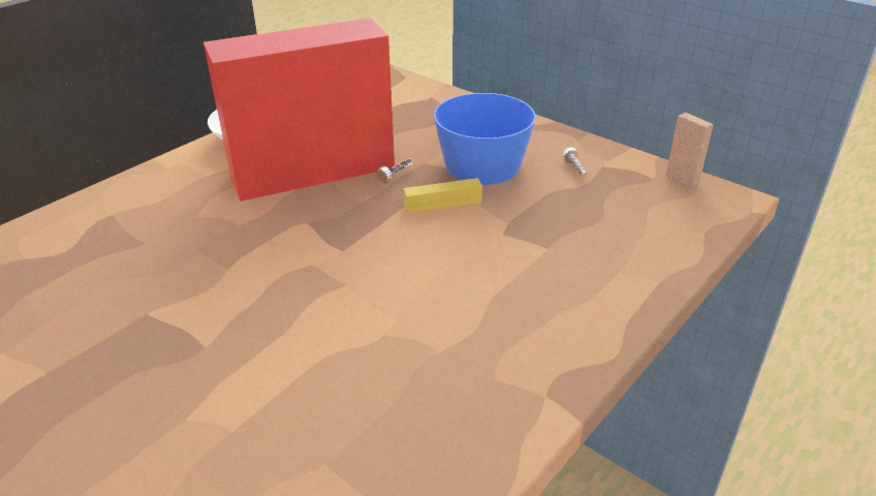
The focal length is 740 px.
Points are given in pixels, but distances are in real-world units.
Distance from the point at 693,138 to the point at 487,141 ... 23.9 cm
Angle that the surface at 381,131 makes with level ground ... 90°
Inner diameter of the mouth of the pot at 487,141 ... 11.8 cm
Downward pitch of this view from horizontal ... 37°
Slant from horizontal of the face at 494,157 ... 79°
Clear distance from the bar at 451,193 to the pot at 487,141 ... 1.7 cm
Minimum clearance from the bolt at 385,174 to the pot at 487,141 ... 3.8 cm
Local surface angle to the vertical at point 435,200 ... 0°
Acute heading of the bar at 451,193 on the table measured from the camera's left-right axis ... 14°
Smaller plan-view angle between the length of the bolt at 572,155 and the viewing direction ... 12°
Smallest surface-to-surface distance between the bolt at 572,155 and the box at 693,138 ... 9.9 cm
